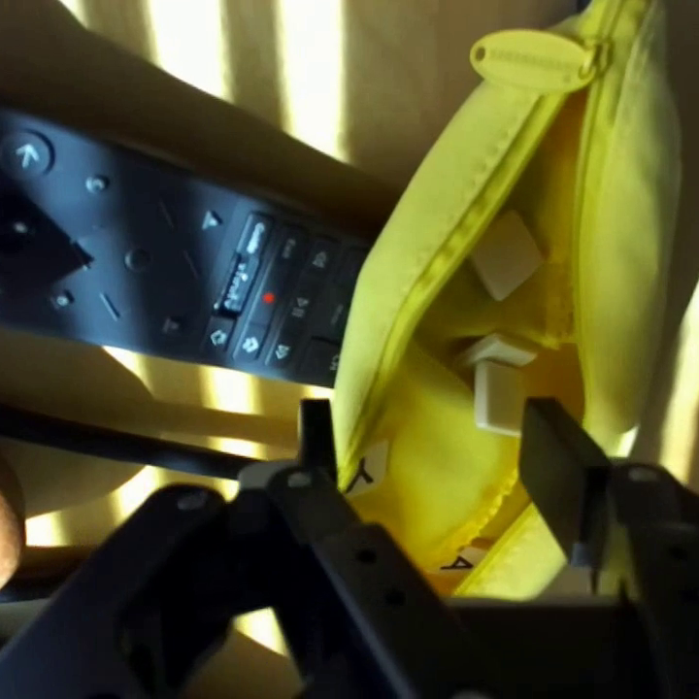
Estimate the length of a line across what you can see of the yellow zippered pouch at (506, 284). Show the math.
Real size ≈ 6.8 cm
Edges: (371, 253), (658, 320)
Size in pixels = √((658 - 371)² + (320 - 253)²) = 295 px
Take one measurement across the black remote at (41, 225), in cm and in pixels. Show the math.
Real size ≈ 4.2 cm
Edges: (4, 323), (78, 133)
Size in pixels = √((78 - 4)² + (323 - 133)²) = 204 px
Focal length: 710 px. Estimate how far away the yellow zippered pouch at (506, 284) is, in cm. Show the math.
Distance from the camera = focal length · real size / size in pixels = 710 · 6.8 / 295 = 16.4 cm
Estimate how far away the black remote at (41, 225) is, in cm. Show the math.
Distance from the camera = focal length · real size / size in pixels = 710 · 4.2 / 204 = 14.6 cm
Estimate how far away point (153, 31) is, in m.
0.16
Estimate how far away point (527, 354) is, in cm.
18.1
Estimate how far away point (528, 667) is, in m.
0.08
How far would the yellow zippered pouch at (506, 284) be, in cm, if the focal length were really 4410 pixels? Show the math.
Distance from the camera = focal length · real size / size in pixels = 4410 · 6.8 / 295 = 101.7 cm
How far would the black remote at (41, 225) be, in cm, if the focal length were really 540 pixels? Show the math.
Distance from the camera = focal length · real size / size in pixels = 540 · 4.2 / 204 = 11.1 cm
